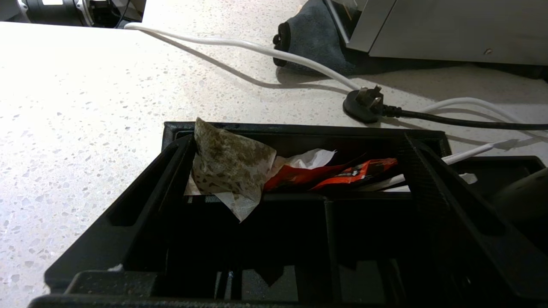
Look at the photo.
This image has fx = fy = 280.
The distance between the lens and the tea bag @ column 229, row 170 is 12 cm.
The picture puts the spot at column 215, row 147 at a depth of 12 cm.
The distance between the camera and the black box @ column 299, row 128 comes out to 14 cm.
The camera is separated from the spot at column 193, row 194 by 12 cm.
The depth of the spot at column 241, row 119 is 26 cm.
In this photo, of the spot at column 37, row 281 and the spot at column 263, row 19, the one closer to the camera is the spot at column 37, row 281.
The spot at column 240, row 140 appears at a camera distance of 13 cm.
